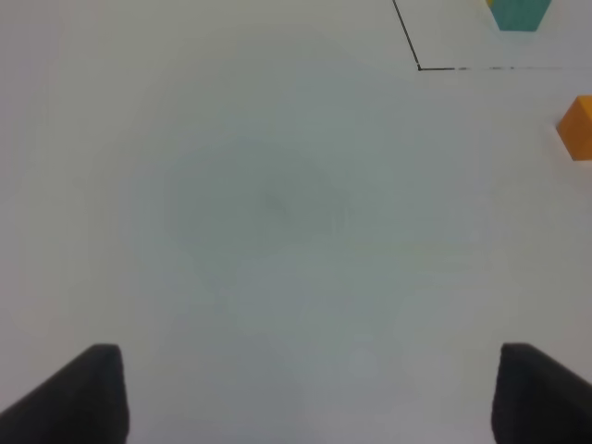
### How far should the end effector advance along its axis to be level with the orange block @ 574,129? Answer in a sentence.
Along the gripper's pointing direction, the orange block @ 574,129 lies ahead of the fingertips by 0.372 metres.

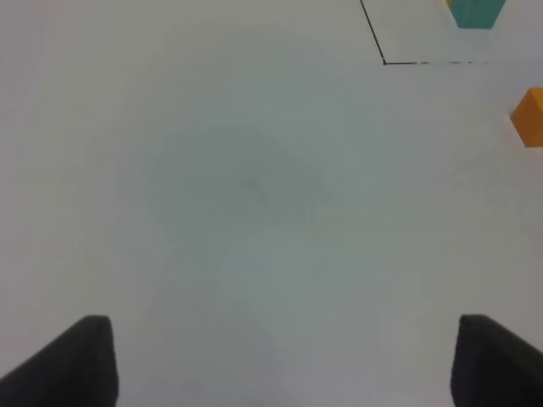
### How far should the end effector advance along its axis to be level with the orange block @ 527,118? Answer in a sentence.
Along the gripper's pointing direction, the orange block @ 527,118 lies ahead of the fingertips by 0.374 metres.

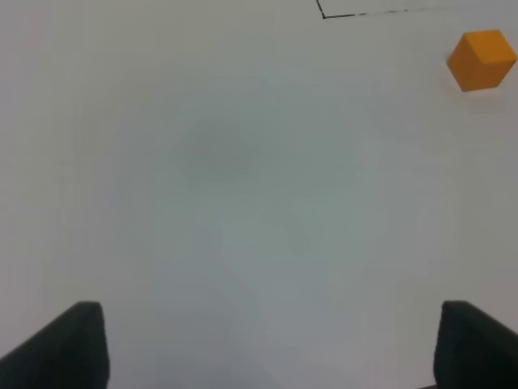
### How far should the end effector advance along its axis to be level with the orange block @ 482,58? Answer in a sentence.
Along the gripper's pointing direction, the orange block @ 482,58 lies ahead of the fingertips by 0.362 metres.

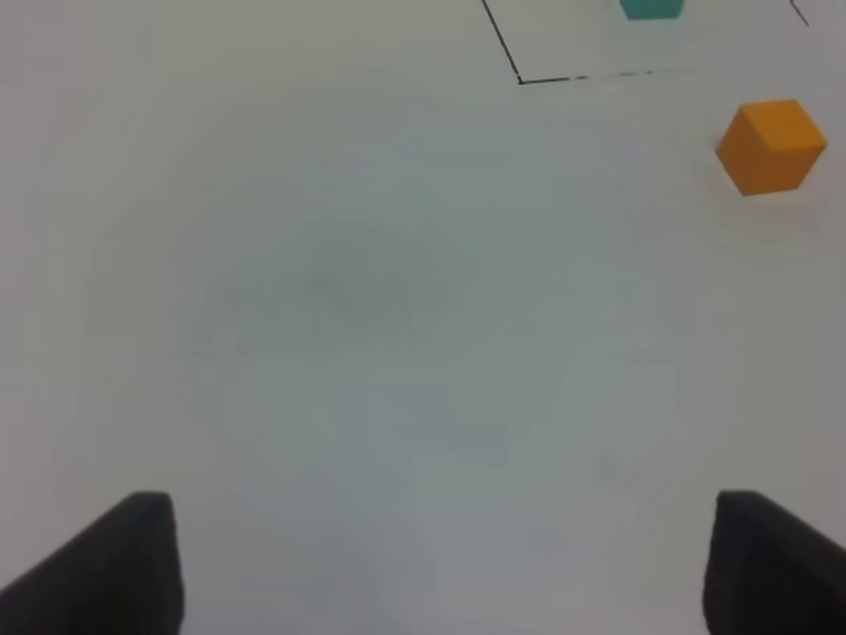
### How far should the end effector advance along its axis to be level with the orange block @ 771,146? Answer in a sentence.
Along the gripper's pointing direction, the orange block @ 771,146 lies ahead of the fingertips by 0.368 metres.

